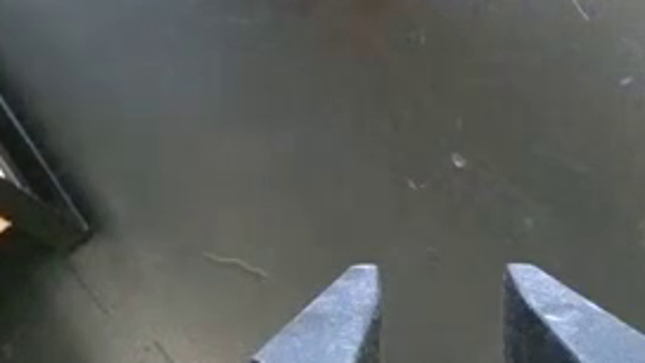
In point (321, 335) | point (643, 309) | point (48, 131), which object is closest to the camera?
point (321, 335)

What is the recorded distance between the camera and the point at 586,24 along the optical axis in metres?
0.274

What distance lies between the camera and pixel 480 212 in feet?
0.850

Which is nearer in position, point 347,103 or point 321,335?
point 321,335

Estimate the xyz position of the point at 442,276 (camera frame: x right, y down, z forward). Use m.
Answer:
(0.040, 0.031, 0.254)

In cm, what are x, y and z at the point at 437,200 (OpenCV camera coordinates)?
(4.0, 0.6, 26.3)

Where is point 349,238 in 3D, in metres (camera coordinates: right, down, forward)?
(0.010, 0.019, 0.264)

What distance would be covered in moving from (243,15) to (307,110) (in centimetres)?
4.9

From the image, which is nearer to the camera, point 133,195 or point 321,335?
point 321,335

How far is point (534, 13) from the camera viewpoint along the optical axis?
11.00 inches

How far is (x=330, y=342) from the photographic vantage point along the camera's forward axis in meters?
0.080

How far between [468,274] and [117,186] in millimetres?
129

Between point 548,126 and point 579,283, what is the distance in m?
0.056

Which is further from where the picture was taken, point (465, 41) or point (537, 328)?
point (465, 41)

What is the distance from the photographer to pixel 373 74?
283 millimetres

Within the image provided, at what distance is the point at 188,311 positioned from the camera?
0.870ft

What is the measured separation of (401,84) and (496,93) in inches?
1.35

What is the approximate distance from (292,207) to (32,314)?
0.319 ft

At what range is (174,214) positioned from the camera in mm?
278

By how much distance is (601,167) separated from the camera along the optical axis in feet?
0.842

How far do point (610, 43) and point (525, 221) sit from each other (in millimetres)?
74

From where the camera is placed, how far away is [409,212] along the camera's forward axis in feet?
0.864

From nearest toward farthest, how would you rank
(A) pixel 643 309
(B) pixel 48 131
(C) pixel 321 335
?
(C) pixel 321 335
(A) pixel 643 309
(B) pixel 48 131
